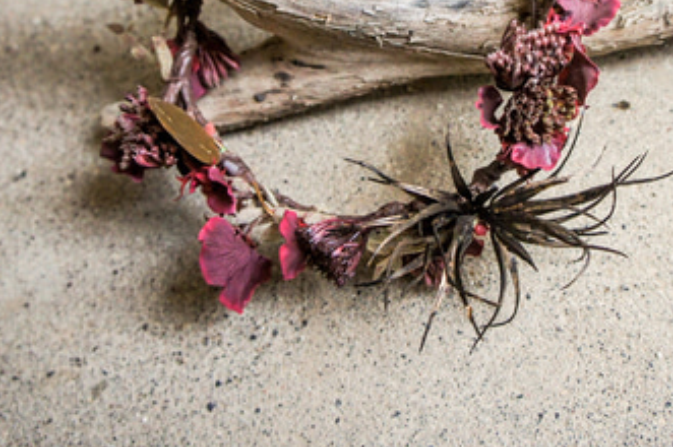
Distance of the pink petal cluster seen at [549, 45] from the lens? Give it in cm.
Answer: 37.1 cm
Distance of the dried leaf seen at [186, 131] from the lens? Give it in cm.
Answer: 39.3 cm
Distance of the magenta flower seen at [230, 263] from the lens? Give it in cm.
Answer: 39.5 cm
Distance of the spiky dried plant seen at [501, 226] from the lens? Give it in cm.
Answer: 38.6 cm
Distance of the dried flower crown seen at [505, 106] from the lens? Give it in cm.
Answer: 37.7 cm
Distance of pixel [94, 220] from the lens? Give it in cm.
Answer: 45.5 cm
